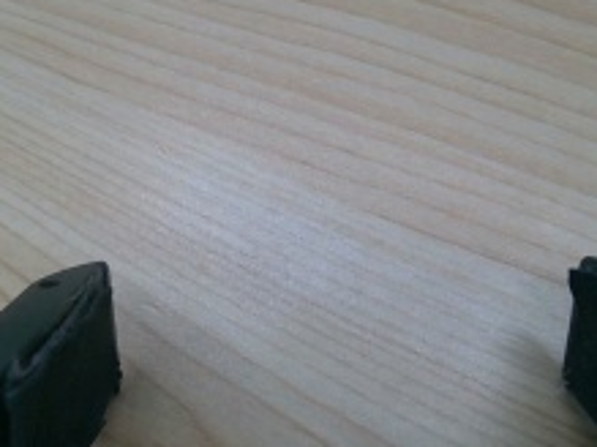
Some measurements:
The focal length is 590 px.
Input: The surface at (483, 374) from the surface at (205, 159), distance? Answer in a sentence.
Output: As the crow flies, the surface at (483, 374) to the surface at (205, 159) is 7 cm.
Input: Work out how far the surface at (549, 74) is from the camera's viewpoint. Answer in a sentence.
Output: The range from the camera to the surface at (549, 74) is 14 cm.
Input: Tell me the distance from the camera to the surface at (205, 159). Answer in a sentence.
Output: The distance between the lens and the surface at (205, 159) is 13 cm.
